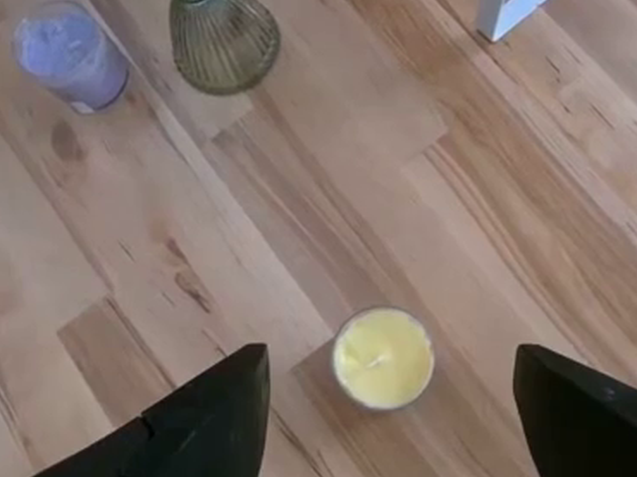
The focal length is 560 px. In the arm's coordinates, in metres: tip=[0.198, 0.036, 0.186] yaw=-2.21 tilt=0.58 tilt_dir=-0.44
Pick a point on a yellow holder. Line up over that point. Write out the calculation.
Yellow holder: at (384, 359)
Where the gripper would land: (417, 378)
Offset right in the picture ≈ -0.017 m
Offset up in the picture ≈ 0.009 m
Picture right, in the arm's axes = (cos(yaw), sin(yaw)) = (cos(-2.21), sin(-2.21)) = (-0.597, -0.803)
Picture up, in the arm's axes = (-sin(yaw), cos(yaw)) = (0.803, -0.597)
Move = offset right · picture right + offset up · picture up = -0.017 · (-0.597, -0.803) + 0.009 · (0.803, -0.597) = (0.017, 0.008) m
New position = tip + move = (0.198, 0.036) + (0.017, 0.008) = (0.215, 0.044) m
Length of the move = √(0.017² + 0.008²) = 0.019 m
Lined up already (within 0.02 m)? 0.019 < 0.02, so yes
